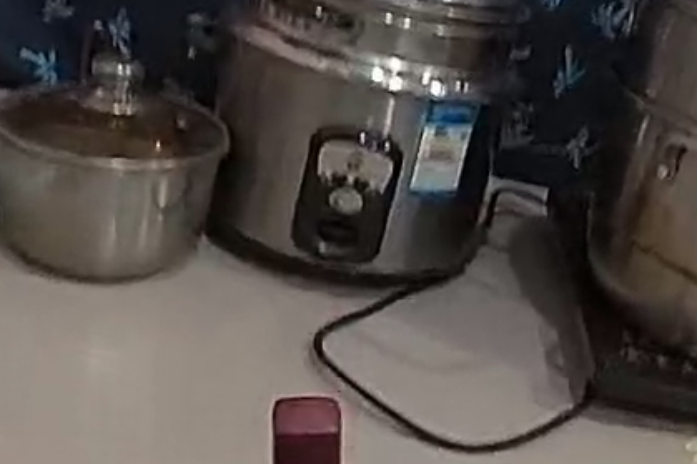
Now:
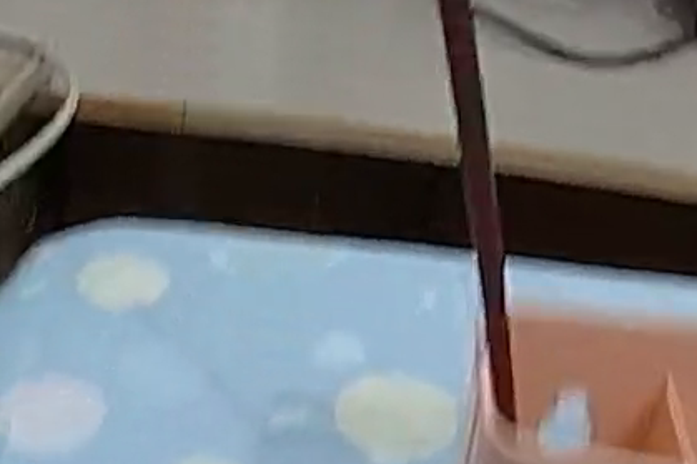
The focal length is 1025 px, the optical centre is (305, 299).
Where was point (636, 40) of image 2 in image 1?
[516, 416]
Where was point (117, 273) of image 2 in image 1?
out of view
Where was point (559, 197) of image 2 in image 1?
out of view
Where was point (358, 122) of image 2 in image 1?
out of view
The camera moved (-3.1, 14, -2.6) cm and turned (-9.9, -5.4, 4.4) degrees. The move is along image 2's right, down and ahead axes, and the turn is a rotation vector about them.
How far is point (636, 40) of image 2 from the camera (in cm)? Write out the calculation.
Same point in image 1: (516, 416)
Lens distortion: too large to triangulate
Depth ≈ 73.6 cm
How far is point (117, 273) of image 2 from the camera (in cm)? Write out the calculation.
Same point in image 1: out of view, so can't triangulate
Depth ≈ 52.8 cm
